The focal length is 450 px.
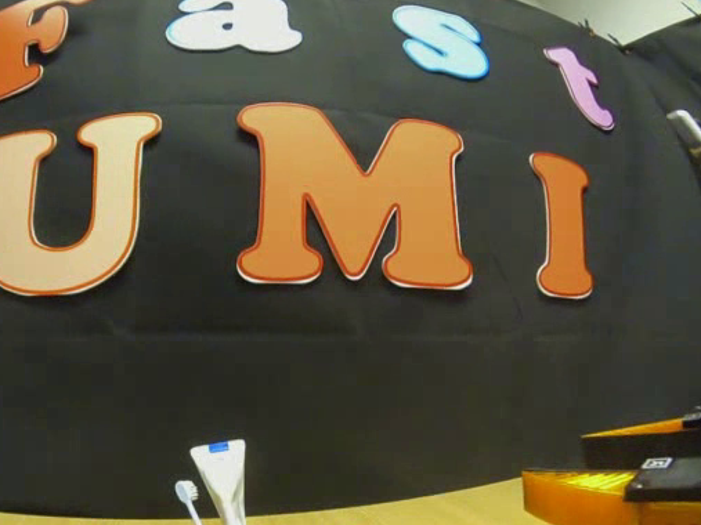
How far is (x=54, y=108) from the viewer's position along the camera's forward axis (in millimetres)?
594

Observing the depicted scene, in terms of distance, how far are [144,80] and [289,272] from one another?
1.486 ft

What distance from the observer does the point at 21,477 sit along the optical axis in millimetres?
457

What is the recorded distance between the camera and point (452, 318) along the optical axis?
28.38 inches

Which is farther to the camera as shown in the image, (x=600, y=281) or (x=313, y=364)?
(x=600, y=281)

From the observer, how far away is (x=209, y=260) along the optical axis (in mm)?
617

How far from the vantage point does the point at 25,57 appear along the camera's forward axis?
600mm

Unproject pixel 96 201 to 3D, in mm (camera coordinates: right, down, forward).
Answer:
(-361, -122, 574)

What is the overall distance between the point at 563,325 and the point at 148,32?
98.1 centimetres

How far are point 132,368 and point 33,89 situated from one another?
603 mm

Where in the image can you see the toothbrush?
(195,520)

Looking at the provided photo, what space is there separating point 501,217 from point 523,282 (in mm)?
135

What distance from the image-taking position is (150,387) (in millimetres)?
559

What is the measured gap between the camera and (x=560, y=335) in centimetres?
77.4

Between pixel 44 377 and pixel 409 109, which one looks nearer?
pixel 44 377

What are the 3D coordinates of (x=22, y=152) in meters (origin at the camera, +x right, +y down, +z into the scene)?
(-0.497, -0.242, 0.559)

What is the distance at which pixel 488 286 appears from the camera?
74.5 centimetres

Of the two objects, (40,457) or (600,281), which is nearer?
(40,457)
